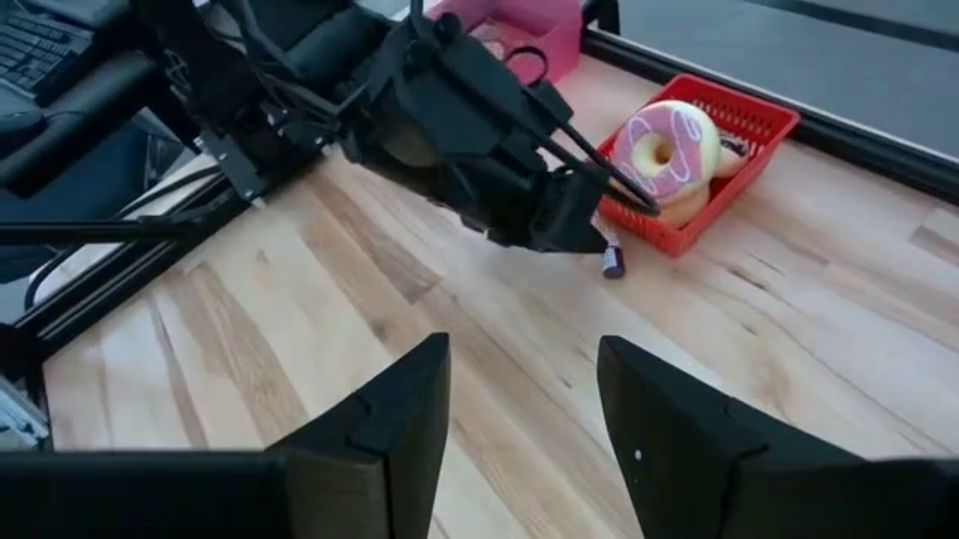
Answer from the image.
- I need to line up with the pink-iced donut at (667,141). How far sideways?
- Right: 5.4 in.
- What vertical correction in the tool frame aligns the tool tip with the pink-iced donut at (667,141)?
- Up: 0.7 in.
- The pink-iced donut at (667,141): still ahead of the fingertips after they advance 5 in in the direction they face?
- Yes.
